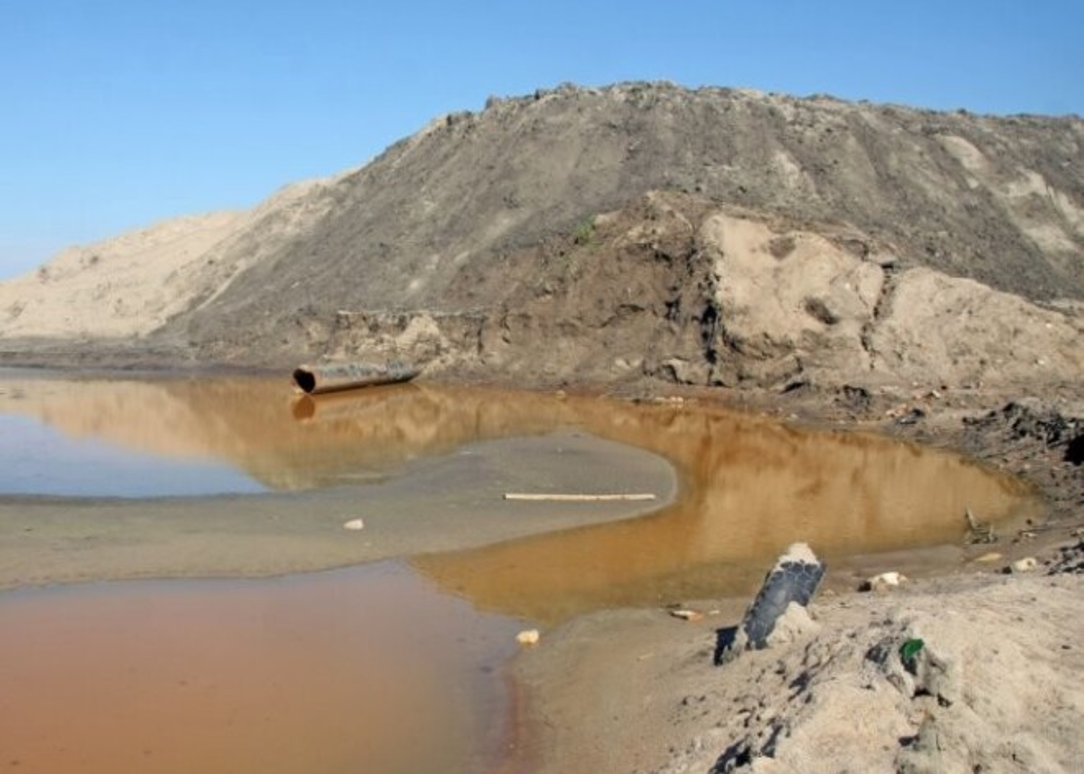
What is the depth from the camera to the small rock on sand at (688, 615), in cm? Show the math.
Edges: (670, 614), (703, 616)
Actual size parallel to the image plane ≈ 32.0 cm
Size in pixels = √((703 − 670)² + (616 − 614)²) = 33 px
Focal length ≈ 980 px
Distance = focal length × actual size / size in pixels = 980 × 32.0 / 33 = 950.3 cm
